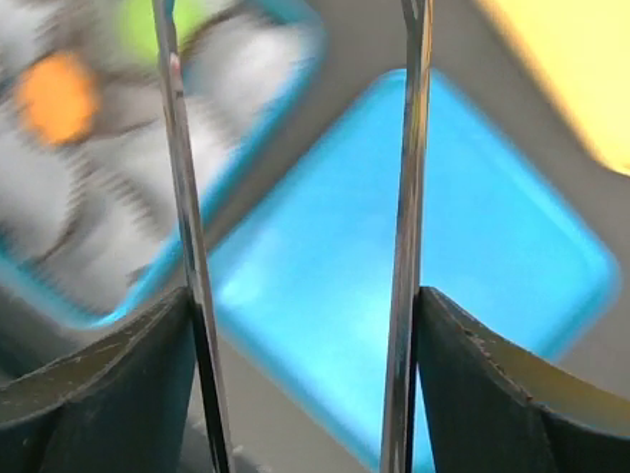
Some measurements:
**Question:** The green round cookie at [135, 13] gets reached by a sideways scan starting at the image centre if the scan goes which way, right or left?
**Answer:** left

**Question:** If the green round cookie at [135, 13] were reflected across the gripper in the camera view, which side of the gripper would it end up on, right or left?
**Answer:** right

